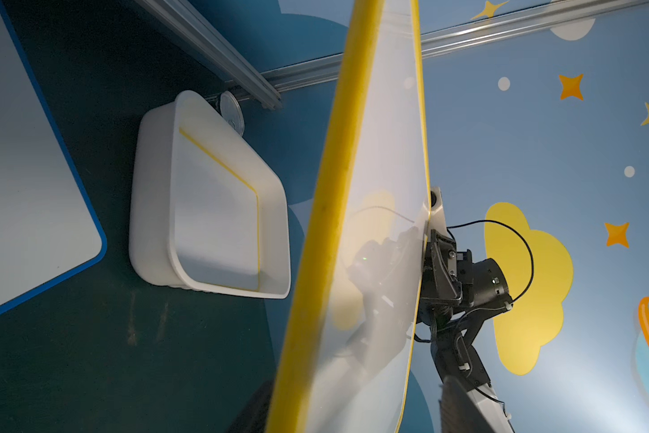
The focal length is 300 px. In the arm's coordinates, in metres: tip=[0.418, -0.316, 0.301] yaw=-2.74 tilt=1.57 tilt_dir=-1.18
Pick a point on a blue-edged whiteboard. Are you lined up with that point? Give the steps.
Blue-edged whiteboard: pixel (20, 236)
Going straight down, the gripper lands at: (350, 381)
Error right in the picture ≈ -0.021 m
Error up in the picture ≈ 0.143 m
Picture right, in the arm's axes = (cos(yaw), sin(yaw)) = (cos(-2.74), sin(-2.74)) = (-0.920, -0.391)
Picture up, in the arm's axes = (-sin(yaw), cos(yaw)) = (0.391, -0.920)
Move = error right · picture right + error up · picture up = -0.021 · (-0.920, -0.391) + 0.143 · (0.391, -0.920) = (0.075, -0.123) m
Goal = tip + move = (0.418, -0.316) + (0.075, -0.123) = (0.493, -0.439) m
Distance to move = √(0.075² + (-0.123)²) = 0.144 m
Lined up (within 0.02 m)? 0.144 ≥ 0.02, so no
